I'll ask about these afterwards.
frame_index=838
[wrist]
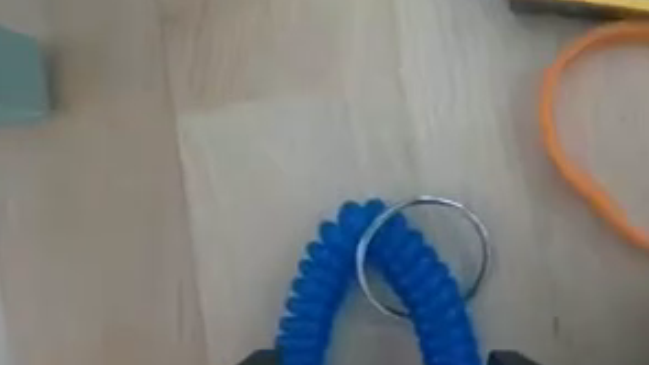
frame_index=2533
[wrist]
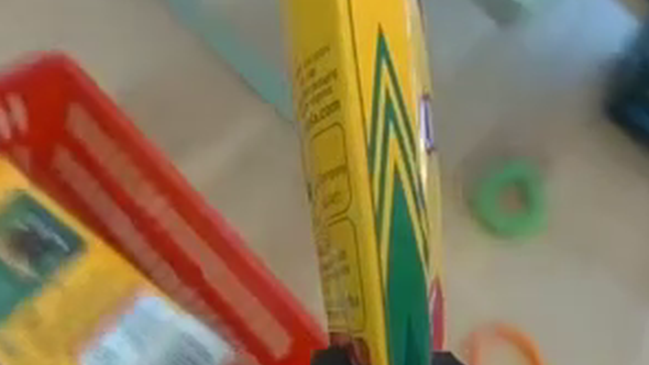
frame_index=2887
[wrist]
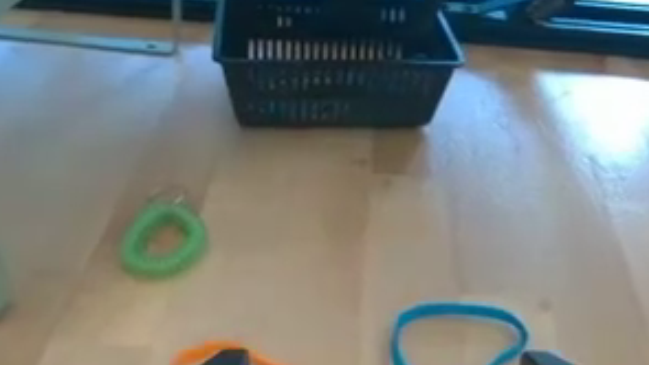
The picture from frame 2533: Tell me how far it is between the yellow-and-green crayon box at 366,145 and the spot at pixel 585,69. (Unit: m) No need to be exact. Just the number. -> 0.44
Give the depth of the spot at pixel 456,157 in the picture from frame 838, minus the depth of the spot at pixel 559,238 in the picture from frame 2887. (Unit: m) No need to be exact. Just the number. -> -0.26
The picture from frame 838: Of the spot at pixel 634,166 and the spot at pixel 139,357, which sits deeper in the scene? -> spot at pixel 139,357
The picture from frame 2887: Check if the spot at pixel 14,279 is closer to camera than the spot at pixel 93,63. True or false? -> true
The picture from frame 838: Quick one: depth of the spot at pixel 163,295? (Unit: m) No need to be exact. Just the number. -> 0.15
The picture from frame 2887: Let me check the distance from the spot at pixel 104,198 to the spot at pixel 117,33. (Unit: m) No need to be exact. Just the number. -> 0.22
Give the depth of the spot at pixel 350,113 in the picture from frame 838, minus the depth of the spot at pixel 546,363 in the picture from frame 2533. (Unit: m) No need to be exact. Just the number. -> -0.21
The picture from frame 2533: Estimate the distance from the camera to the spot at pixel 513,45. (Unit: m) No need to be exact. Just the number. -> 0.47
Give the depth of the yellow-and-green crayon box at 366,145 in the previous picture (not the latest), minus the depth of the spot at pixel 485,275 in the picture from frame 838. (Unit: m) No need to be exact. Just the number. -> -0.04
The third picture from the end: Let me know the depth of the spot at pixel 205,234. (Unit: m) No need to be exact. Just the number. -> 0.14
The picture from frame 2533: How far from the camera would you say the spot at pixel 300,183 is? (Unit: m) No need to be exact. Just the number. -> 0.34
